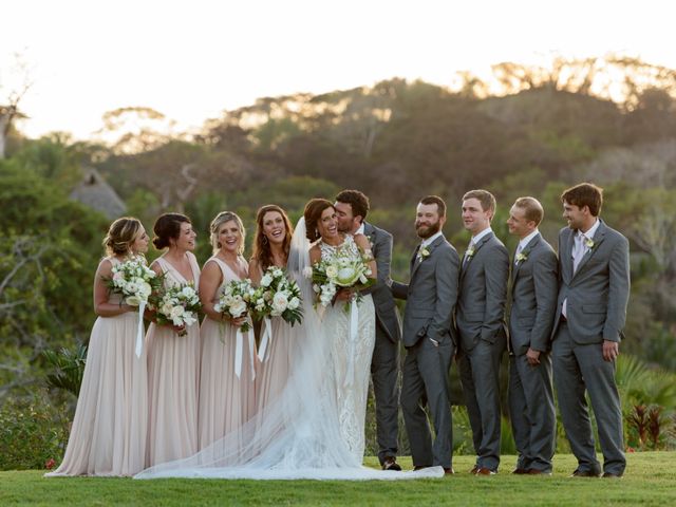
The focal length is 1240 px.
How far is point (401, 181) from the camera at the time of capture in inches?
2515

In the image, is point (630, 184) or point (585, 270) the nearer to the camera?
point (585, 270)

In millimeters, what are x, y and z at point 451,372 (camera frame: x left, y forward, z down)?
(-1823, 19844, 1908)

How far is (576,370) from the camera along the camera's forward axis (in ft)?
34.1

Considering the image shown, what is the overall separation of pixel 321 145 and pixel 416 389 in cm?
5794

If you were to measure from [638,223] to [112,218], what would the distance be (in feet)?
74.9

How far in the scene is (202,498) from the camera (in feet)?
29.7

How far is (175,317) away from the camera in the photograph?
34.6 ft

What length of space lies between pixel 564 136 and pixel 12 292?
161 feet

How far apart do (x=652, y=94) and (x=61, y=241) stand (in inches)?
1995

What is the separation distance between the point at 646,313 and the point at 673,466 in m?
30.9

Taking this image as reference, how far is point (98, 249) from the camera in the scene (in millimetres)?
35844

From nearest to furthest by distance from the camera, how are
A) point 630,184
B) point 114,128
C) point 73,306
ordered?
point 73,306, point 630,184, point 114,128

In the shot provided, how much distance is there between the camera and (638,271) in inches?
1564

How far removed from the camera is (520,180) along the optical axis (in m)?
60.9

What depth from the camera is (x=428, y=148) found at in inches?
2616

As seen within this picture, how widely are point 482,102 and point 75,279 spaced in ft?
143

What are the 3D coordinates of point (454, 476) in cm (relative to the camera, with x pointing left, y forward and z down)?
(-97, 1028, 186)

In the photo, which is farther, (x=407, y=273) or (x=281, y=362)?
(x=407, y=273)

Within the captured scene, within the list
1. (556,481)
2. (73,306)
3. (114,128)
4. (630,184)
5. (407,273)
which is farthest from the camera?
(114,128)

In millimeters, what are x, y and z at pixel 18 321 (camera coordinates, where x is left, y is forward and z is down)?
(7489, 28969, 1597)

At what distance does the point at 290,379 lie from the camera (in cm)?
1086

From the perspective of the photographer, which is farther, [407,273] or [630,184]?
[630,184]
